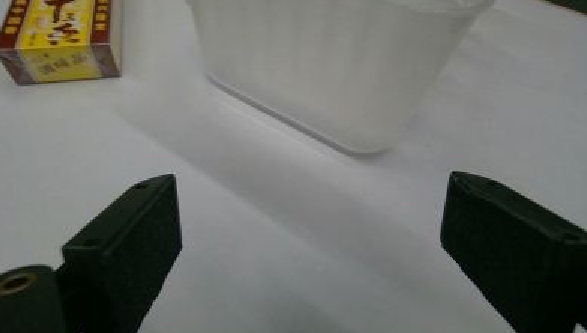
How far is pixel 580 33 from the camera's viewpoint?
0.321 metres

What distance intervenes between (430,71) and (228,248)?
11.5 cm

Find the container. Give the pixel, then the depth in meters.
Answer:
[334, 63], 0.142 meters

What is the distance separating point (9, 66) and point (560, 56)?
41.4 cm

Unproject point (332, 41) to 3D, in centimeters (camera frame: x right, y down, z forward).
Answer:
(1.6, -5.1, 13.3)

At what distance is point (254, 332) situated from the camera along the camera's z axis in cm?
12.9

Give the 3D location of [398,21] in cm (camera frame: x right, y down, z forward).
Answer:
(3.6, -5.0, 11.4)

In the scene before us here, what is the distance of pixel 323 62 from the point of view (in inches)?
5.67

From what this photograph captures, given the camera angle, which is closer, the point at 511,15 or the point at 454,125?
the point at 454,125

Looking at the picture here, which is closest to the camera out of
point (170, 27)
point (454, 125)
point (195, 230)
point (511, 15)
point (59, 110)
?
point (195, 230)

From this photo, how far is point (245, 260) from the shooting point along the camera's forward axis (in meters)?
0.147

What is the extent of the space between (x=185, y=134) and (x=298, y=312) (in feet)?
0.371

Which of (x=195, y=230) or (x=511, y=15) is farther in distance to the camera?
(x=511, y=15)

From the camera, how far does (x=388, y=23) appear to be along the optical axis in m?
0.116

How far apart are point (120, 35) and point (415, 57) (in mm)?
206

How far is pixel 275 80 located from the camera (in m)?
0.172

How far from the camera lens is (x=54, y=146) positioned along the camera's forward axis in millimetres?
169

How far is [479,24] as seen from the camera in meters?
0.308
